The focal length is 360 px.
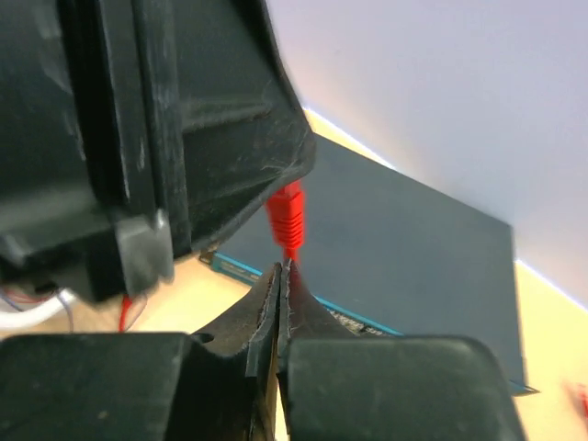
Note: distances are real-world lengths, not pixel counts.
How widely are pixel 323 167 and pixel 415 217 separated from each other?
16.4cm

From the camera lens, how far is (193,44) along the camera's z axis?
7.0 centimetres

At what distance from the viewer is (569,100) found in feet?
1.548

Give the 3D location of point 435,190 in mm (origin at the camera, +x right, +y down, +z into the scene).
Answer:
(237, -55, 617)

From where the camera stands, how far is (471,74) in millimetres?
516

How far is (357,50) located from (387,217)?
27.6 centimetres

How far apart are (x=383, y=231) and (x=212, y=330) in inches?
18.81

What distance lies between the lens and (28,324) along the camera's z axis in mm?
289

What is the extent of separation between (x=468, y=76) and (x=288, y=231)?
0.504 meters

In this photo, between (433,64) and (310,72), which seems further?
(310,72)

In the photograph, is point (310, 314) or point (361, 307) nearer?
point (310, 314)

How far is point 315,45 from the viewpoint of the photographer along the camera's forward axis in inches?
24.35

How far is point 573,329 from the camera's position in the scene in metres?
0.603

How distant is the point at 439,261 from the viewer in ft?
1.759

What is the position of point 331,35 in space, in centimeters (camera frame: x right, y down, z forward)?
(5.8, -30.8, 59.2)

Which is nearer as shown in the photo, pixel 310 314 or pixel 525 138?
pixel 310 314

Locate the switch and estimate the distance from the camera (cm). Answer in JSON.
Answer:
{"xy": [413, 248], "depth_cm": 53.4}

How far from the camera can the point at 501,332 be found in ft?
1.641
